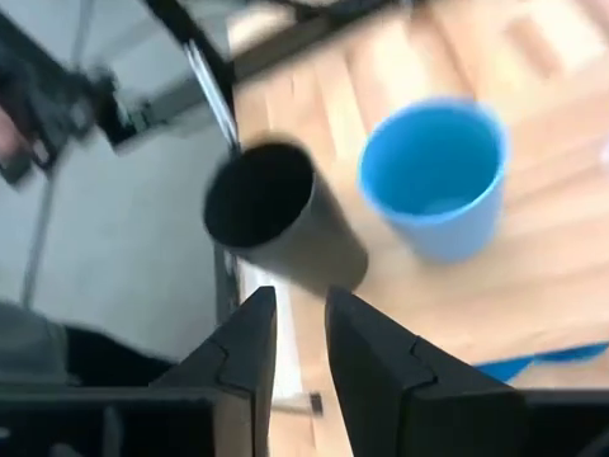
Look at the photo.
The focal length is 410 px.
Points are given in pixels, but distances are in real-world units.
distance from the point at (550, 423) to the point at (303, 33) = 70.8 centimetres
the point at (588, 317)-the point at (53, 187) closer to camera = the point at (588, 317)
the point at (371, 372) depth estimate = 7.7 centimetres
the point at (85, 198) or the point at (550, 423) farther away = the point at (85, 198)
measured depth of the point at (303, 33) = 66.3 centimetres
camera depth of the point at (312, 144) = 58.6 centimetres
